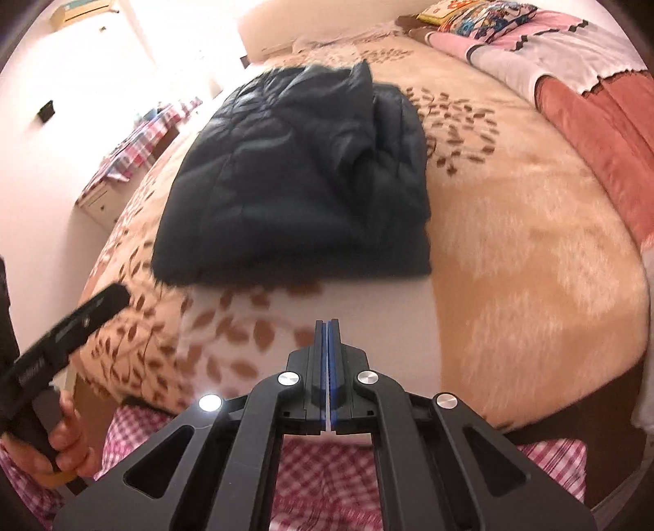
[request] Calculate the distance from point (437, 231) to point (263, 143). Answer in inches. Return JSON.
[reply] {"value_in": 7.0}
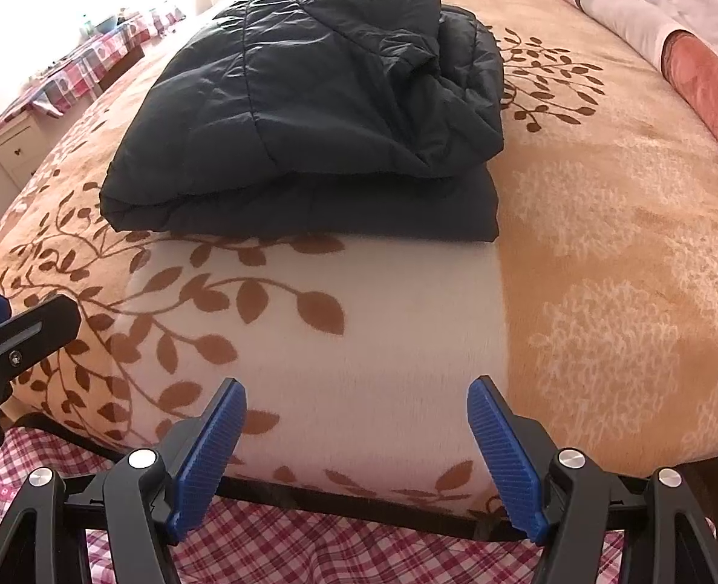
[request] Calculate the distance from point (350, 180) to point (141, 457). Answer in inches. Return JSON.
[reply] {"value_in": 7.3}
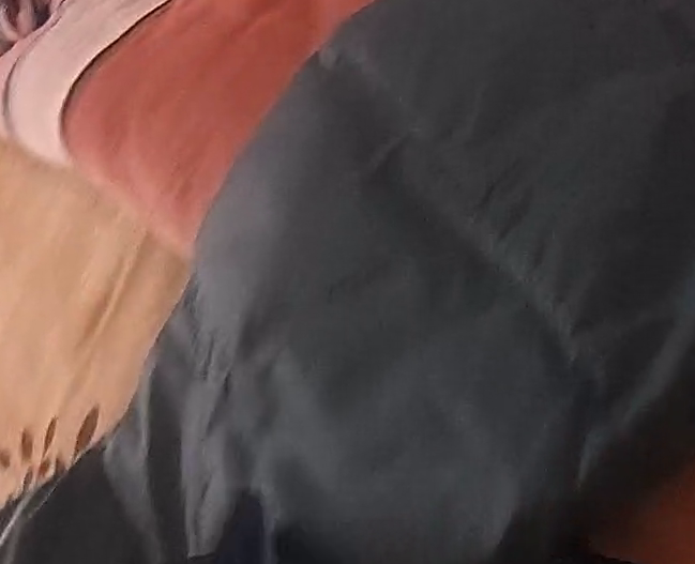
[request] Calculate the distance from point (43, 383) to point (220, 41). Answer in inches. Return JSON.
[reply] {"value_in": 11.7}
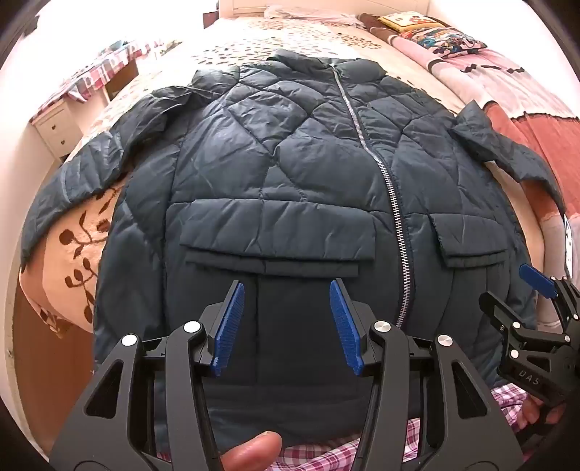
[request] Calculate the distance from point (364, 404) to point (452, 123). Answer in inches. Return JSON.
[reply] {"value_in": 18.6}
